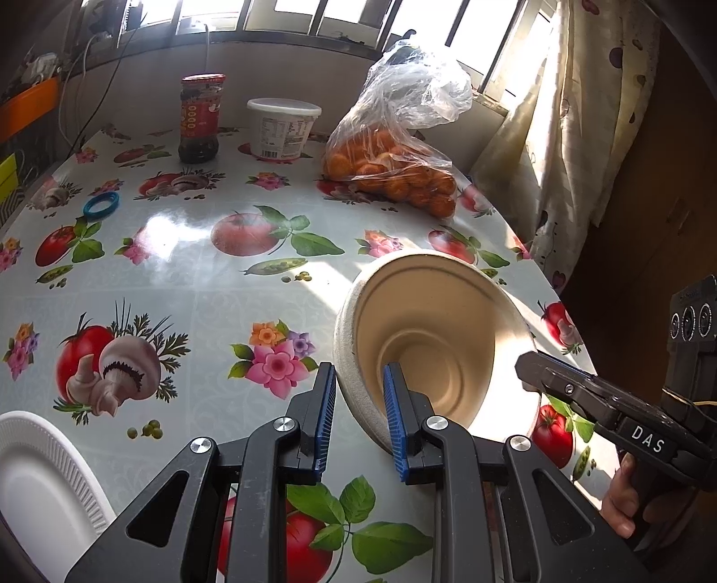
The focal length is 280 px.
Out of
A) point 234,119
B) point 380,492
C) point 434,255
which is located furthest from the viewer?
point 234,119

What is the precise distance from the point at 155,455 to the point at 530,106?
0.819 m

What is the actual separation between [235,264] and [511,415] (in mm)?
235

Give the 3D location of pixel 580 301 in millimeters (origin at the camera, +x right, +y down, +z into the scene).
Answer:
(794, 2, 735)

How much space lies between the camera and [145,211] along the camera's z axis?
22.8cm

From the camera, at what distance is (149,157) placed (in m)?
0.310

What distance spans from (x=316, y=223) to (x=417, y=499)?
0.878 ft

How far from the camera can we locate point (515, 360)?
0.157 m

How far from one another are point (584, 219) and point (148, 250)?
737 millimetres

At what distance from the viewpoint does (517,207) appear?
0.573 meters

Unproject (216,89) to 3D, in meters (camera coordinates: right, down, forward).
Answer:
(-0.191, -0.288, 0.256)

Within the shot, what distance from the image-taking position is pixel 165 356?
0.149 metres

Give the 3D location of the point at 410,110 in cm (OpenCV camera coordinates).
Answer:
(7.3, -25.6, 30.1)

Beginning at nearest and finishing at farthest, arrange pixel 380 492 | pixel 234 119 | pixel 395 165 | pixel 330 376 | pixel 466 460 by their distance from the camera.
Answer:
pixel 466 460, pixel 330 376, pixel 380 492, pixel 395 165, pixel 234 119

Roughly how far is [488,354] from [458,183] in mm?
385

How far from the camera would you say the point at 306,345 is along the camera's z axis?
189mm

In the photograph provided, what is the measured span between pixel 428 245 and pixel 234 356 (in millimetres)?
248

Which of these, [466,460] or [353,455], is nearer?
[466,460]

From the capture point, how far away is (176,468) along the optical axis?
5.4cm

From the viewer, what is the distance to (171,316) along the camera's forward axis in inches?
6.64

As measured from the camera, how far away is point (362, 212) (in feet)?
1.075

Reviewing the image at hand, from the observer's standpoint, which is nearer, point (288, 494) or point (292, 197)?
point (288, 494)

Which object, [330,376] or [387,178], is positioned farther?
[387,178]
